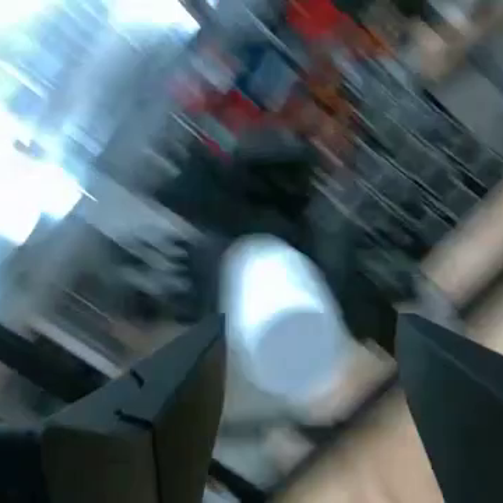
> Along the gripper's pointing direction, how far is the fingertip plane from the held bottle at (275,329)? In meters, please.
0.035
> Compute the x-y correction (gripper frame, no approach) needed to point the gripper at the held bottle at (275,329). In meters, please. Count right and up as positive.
-0.008, -0.020
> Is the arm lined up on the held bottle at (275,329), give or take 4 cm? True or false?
true
